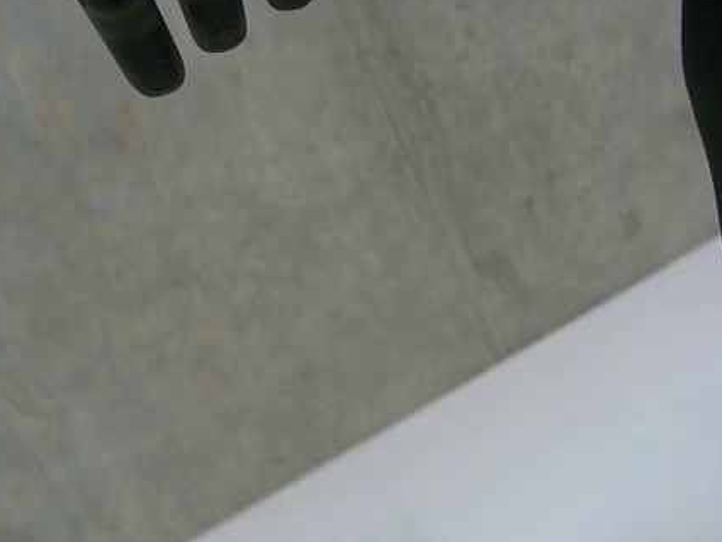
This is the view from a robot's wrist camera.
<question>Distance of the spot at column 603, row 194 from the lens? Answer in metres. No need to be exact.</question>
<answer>0.76 metres from the camera.</answer>
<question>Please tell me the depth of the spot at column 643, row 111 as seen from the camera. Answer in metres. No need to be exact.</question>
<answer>0.75 metres from the camera.</answer>
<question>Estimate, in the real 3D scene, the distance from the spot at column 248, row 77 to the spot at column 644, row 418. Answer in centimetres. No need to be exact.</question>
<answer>That's roughly 49 centimetres.</answer>
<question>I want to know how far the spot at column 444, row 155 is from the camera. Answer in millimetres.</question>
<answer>Close to 712 millimetres.</answer>
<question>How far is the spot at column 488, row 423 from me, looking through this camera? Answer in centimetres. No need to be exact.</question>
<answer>It's roughly 67 centimetres from the lens.</answer>
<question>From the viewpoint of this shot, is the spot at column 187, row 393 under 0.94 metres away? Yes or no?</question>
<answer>Yes.</answer>
